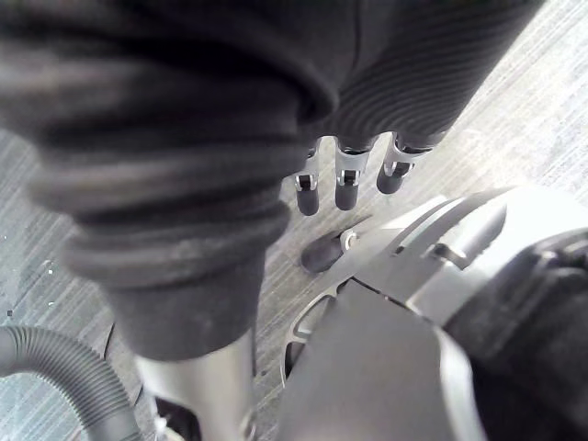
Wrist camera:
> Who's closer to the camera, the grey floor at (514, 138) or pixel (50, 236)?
the grey floor at (514, 138)
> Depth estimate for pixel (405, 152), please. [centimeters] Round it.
about 19 centimeters
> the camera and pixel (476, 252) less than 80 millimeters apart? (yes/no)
no
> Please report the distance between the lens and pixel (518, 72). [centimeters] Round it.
about 52 centimeters
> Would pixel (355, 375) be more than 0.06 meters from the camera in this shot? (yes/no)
yes
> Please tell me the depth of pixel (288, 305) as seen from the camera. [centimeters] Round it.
about 63 centimeters
